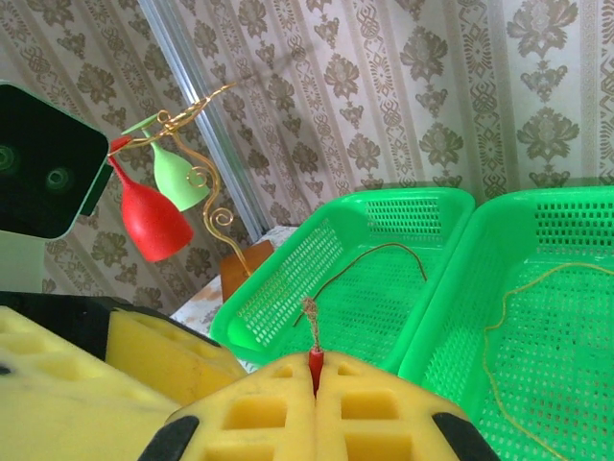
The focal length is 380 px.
Prompt: What's the z-distance of the point at <30, 387> from the camera in cm? Answer in a sentence.
Response: The point at <30, 387> is at a depth of 6.6 cm.

Prompt: What's the z-distance of the point at <538, 406> from the camera in cm? Answer in a sentence.
Response: The point at <538, 406> is at a depth of 34.8 cm.

Prompt: What's the z-distance of the point at <219, 205> from the camera in cm? Answer in a sentence.
Response: The point at <219, 205> is at a depth of 88.8 cm.

Prompt: What's the z-distance of the point at <451, 141> from the camera in cm? Answer in a sentence.
Response: The point at <451, 141> is at a depth of 56.0 cm.

